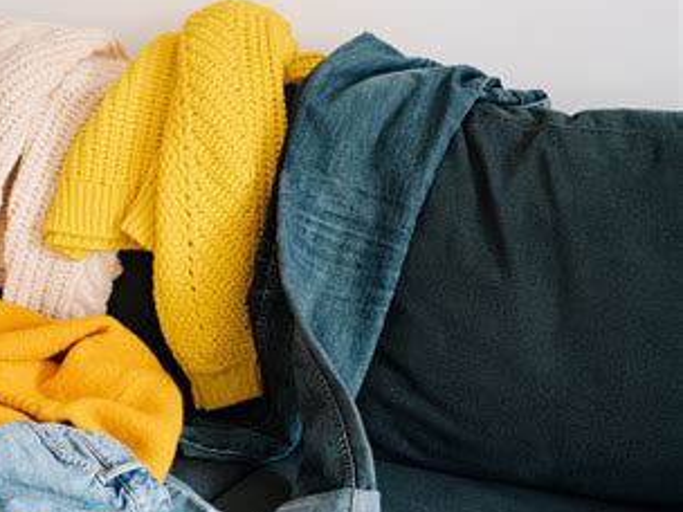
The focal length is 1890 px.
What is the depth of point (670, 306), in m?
2.046
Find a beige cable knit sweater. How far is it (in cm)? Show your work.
Pixel: (12, 158)
Edge pixels: (7, 299), (14, 21)
Span in the image = sqrt((14 - 7)**2 + (299 - 21)**2) = 278 px
True span ~ 34.2 cm
Depth = focal length * true span / span in the image = 1890 * 34.2 / 278 = 232.5 cm
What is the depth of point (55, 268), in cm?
229.4
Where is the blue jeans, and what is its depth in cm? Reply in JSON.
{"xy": [342, 272], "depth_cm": 216.5}
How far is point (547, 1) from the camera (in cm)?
236.2
